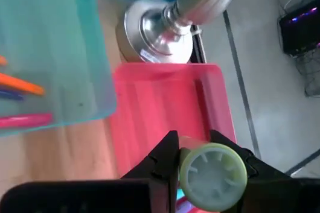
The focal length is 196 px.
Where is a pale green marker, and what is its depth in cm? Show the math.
Location: (212, 176)
Endpoints: (179, 177), (247, 177)
Span in the image = 247 - 179 = 68 px
Actual span ~ 2.1 cm
Depth = focal length * actual span / span in the image = 196 * 2.1 / 68 = 6.1 cm
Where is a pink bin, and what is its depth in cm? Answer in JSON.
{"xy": [160, 104], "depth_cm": 32.6}
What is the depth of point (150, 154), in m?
0.08
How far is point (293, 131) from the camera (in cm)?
215.4
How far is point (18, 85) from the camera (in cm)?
21.7
